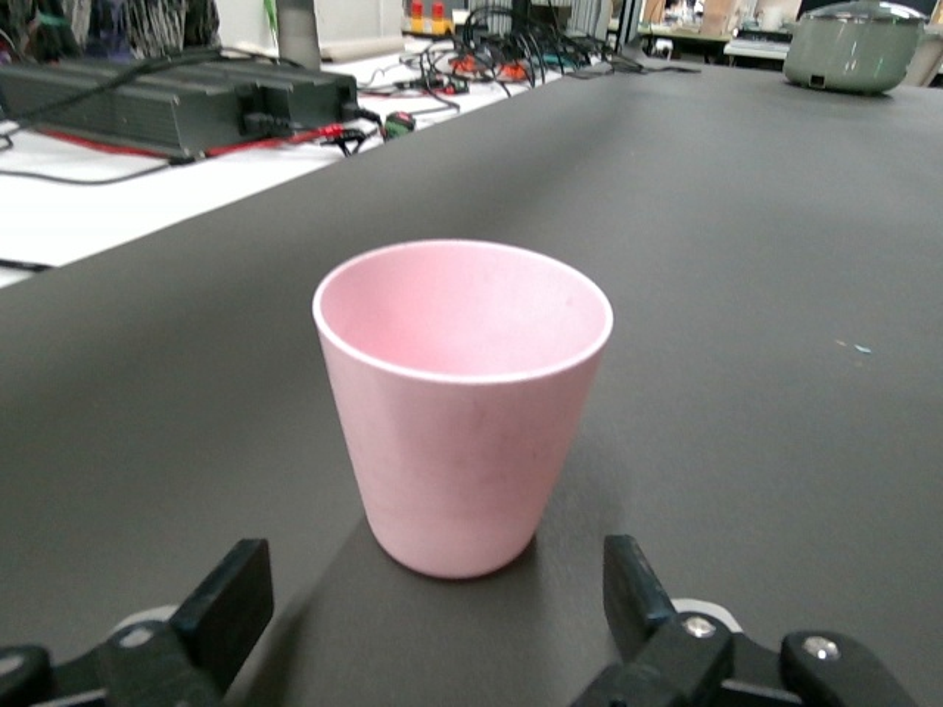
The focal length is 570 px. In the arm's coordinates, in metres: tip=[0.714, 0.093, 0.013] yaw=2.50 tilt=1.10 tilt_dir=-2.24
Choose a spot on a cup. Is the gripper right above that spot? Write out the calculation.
Cup: pixel (460, 405)
Where the gripper would land: (440, 575)
Gap right in the image ≈ 0.005 m
Gap up in the image ≈ -0.009 m (measured parallel to the ground, though from here the point appears above the landing spot)
Image right, in the arm's axes = (cos(yaw), sin(yaw)) = (cos(2.50), sin(2.50)) = (-0.801, 0.598)
Image up, in the arm's axes = (-sin(yaw), cos(yaw)) = (-0.598, -0.801)
Move = gap right * image right + gap up * image up = 0.005 * (-0.801, 0.598) + (-0.009) * (-0.598, -0.801) = (0.001, 0.010) m
Target = tip + move = (0.714, 0.093) + (0.001, 0.010) = (0.715, 0.103) m
Length of the move = sqrt(0.001^2 + 0.010^2) = 0.010 m
Lined up (within 0.02 m)? 0.010 < 0.02, so yes
